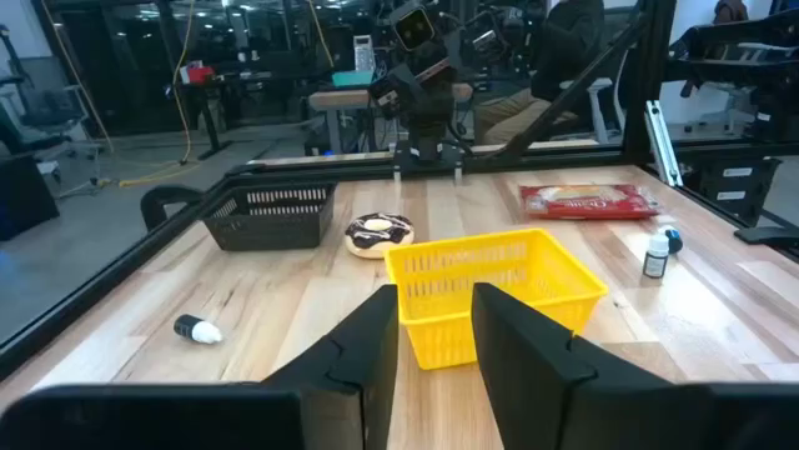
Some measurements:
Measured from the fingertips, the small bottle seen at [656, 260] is 0.37 metres away.
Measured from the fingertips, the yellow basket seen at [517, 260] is 0.30 metres away.
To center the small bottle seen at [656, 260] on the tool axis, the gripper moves 0.24 metres right and 0.11 metres down.
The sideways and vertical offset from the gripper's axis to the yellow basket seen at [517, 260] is 0.10 metres right and 0.11 metres down.
